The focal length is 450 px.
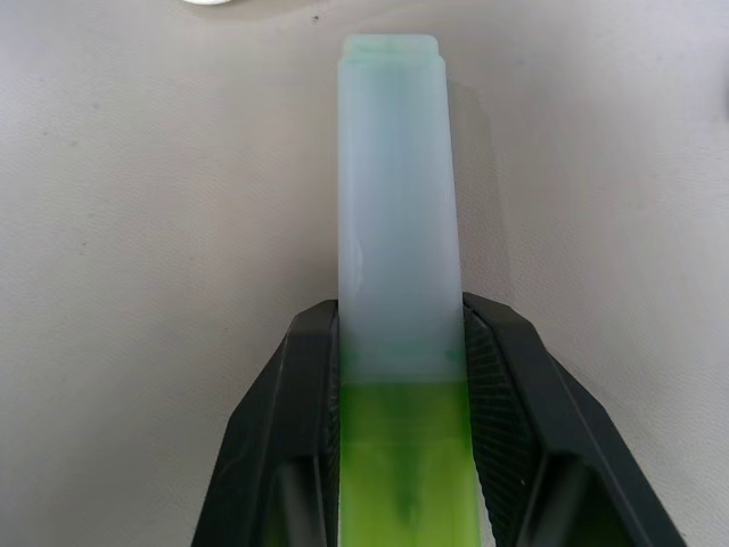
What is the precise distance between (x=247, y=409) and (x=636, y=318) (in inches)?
3.34

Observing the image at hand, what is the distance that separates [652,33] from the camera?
11.6cm

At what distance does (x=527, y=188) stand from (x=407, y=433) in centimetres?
6.3

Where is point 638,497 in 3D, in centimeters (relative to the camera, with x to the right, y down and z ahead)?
(3.5, 2.8, 5.5)

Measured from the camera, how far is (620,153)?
10.9 centimetres

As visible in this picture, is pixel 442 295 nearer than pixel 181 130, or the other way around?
pixel 442 295

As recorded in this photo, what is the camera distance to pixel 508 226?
0.341 feet

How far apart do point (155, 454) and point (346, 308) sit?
4.9 cm

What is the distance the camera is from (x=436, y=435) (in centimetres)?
8.0

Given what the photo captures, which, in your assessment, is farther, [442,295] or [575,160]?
[575,160]

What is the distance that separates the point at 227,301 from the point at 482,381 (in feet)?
0.182

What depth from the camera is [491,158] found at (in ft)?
0.353

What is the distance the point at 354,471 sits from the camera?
7.9 cm

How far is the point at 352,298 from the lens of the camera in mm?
84

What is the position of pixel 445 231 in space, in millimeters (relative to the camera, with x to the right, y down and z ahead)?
(17, -8, 87)

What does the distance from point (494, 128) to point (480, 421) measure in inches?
2.78

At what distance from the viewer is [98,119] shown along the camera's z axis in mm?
109

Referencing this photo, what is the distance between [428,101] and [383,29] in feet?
0.107

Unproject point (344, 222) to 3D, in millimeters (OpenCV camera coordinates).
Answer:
(-3, -10, 87)

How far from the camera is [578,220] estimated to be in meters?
0.104
